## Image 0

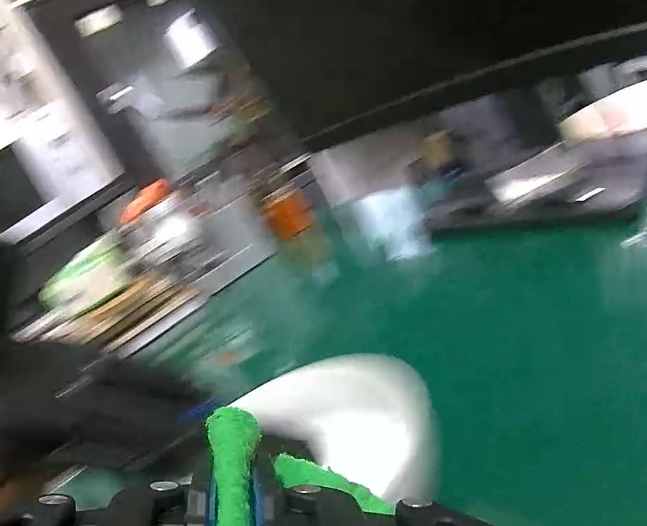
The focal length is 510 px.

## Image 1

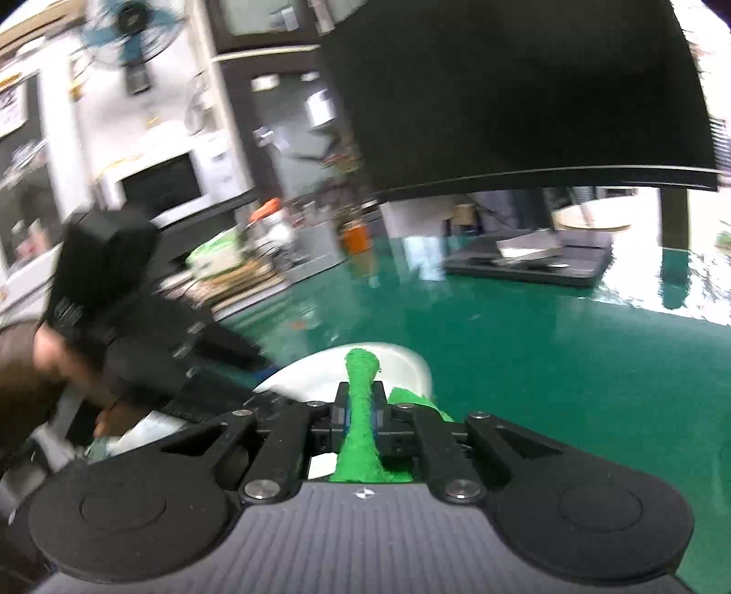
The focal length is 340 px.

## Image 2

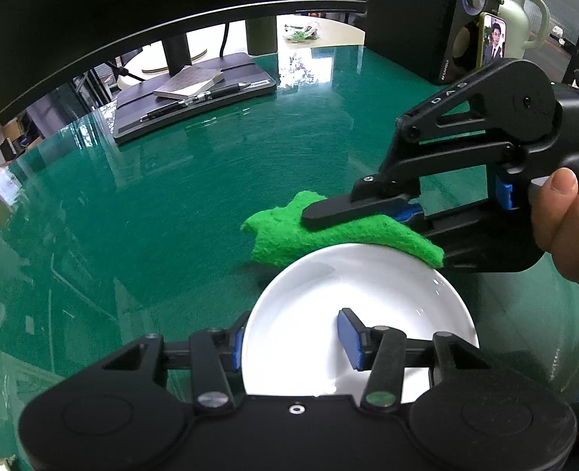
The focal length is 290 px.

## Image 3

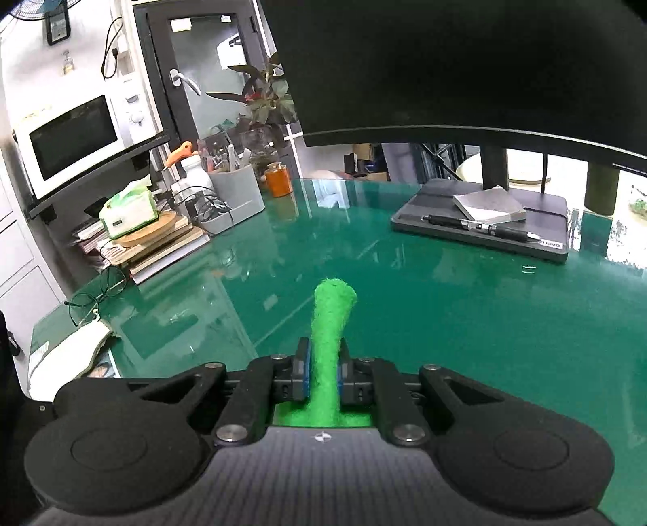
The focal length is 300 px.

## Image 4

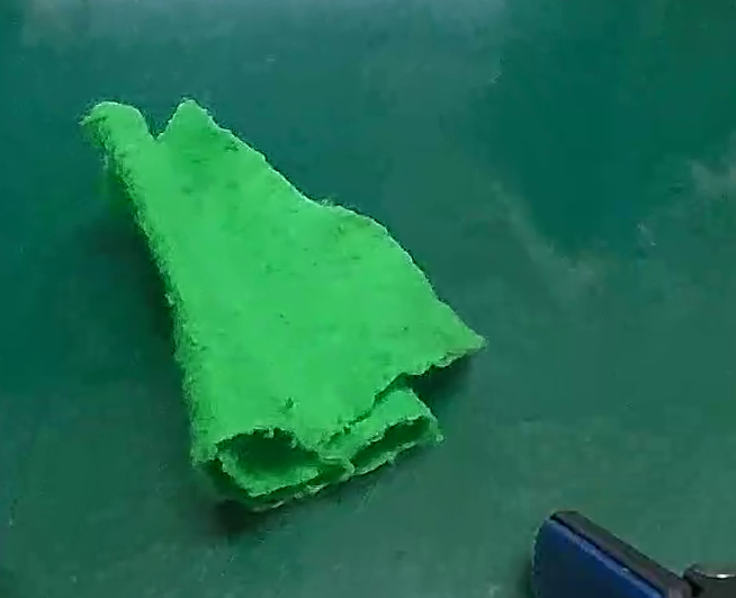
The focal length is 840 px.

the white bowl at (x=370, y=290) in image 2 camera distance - 0.144 meters
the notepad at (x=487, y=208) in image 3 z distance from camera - 0.321 meters
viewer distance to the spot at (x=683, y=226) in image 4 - 0.224 meters
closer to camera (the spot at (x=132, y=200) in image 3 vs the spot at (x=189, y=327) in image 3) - the spot at (x=189, y=327) in image 3
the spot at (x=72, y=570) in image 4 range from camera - 0.156 meters
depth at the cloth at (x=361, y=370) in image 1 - 0.141 meters
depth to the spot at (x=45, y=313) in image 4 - 0.199 meters
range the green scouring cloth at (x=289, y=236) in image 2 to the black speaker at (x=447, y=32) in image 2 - 0.431 meters
